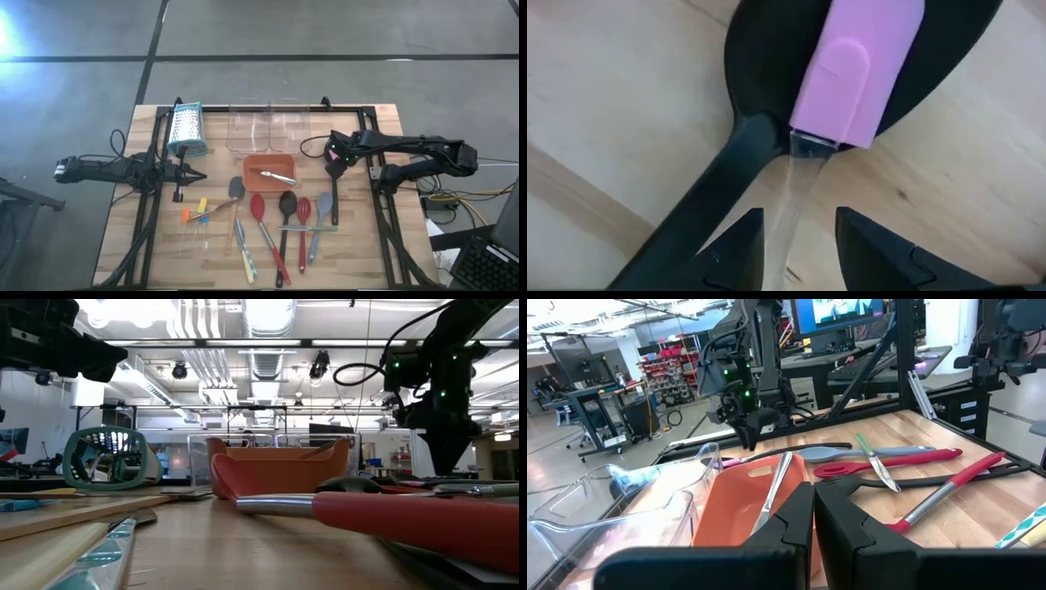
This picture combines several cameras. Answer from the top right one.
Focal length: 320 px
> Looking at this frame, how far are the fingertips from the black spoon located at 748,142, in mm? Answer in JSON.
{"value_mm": 35}
